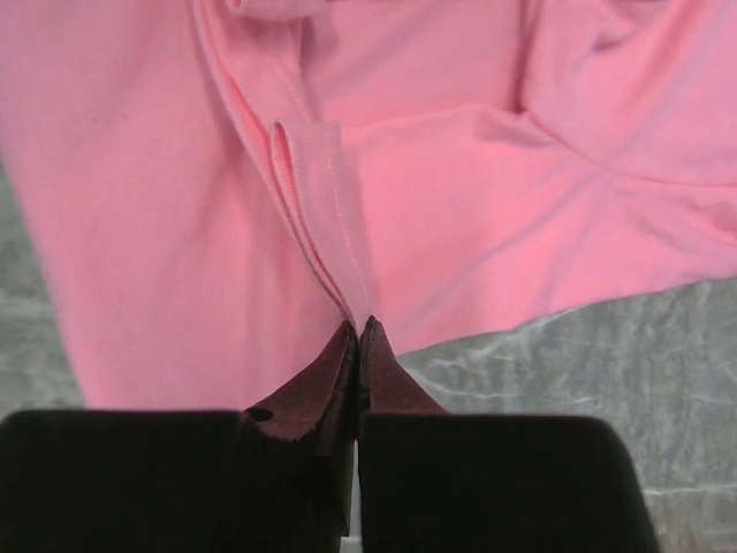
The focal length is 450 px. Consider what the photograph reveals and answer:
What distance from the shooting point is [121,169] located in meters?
0.18

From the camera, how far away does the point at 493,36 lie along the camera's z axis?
0.21 meters

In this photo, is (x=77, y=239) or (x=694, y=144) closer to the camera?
(x=77, y=239)

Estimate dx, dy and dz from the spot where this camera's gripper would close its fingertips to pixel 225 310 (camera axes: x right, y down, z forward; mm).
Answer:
(-63, -2, 53)

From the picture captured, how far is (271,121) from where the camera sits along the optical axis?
6.59 inches

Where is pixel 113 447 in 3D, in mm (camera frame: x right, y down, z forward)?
(-19, 12, 32)

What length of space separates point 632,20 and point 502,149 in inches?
3.68

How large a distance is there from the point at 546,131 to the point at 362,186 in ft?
0.33

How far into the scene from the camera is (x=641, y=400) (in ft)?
0.98

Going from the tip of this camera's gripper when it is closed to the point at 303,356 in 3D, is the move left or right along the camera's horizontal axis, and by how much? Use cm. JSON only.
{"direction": "left", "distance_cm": 3.0}

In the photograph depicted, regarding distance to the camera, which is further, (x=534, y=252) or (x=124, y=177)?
(x=534, y=252)

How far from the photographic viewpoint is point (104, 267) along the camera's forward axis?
184mm

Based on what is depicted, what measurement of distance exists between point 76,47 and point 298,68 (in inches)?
3.15

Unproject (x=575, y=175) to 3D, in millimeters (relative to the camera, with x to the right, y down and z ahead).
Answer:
(101, -50, 230)

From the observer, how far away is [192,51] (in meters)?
0.17

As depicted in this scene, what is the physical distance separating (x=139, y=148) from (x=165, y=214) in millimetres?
27

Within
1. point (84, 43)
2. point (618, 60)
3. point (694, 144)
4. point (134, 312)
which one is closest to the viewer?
point (84, 43)

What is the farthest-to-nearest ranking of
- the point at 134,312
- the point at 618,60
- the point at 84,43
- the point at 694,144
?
the point at 694,144 > the point at 618,60 > the point at 134,312 > the point at 84,43

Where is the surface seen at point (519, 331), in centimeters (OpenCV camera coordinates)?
(8.0, 3.2, 25.4)

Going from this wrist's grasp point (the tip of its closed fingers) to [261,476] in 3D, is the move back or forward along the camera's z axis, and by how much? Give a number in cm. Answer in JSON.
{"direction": "back", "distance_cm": 10.9}

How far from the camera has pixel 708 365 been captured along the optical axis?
309 millimetres

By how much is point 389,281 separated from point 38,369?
15.5 centimetres

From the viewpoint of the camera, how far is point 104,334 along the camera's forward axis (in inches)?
7.50

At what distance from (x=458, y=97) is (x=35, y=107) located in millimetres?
170

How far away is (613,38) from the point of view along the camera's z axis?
0.740 ft

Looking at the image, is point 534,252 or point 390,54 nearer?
point 390,54

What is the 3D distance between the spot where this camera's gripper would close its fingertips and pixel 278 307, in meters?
0.07
